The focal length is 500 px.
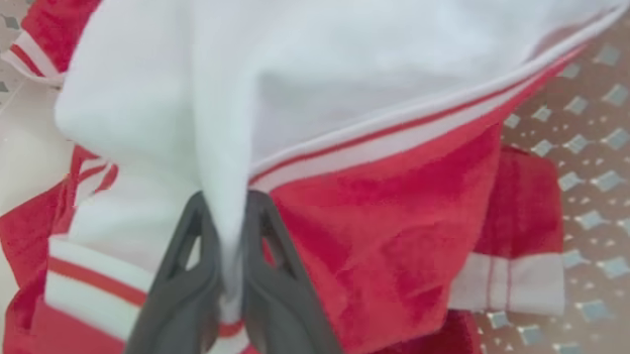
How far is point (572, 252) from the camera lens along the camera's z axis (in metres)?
0.156

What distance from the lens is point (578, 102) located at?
0.157 metres

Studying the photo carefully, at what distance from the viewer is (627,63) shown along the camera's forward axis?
0.141 metres

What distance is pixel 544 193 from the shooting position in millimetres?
159

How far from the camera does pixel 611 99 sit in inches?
5.81

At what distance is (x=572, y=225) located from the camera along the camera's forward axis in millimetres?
157

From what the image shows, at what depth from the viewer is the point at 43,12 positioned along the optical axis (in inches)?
7.16
